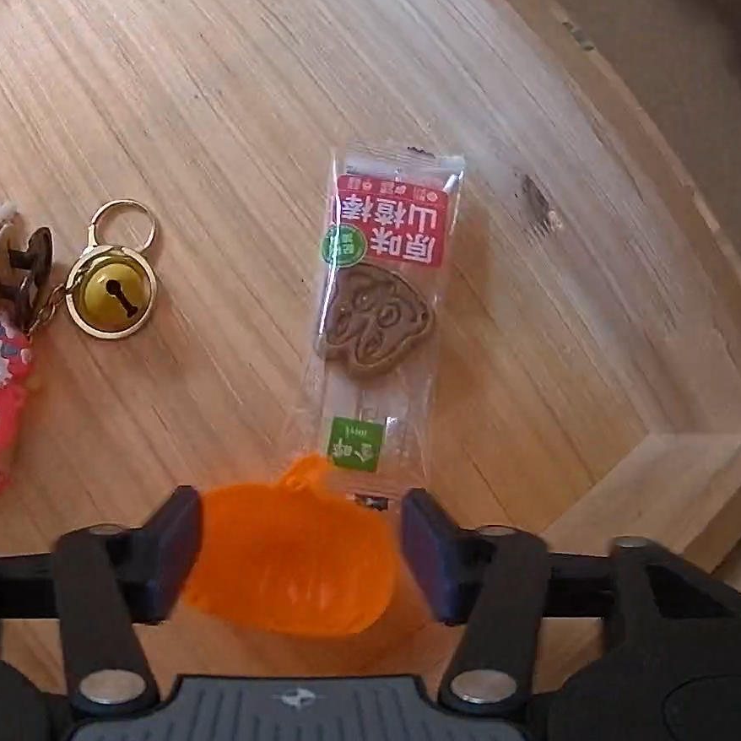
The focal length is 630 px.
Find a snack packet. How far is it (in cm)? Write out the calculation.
Pixel: (392, 202)
Opposite edges: (314, 317), (437, 332)
Apparent size = sqrt((437 - 314)^2 + (332 - 317)^2) = 124 px
Actual size: about 4.0 cm
Distance from the camera = focal length * actual size / apparent size = 630 * 4.0 / 124 = 20.3 cm
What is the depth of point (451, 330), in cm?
20.4
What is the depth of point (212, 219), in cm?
20.3
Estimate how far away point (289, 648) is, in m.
0.193
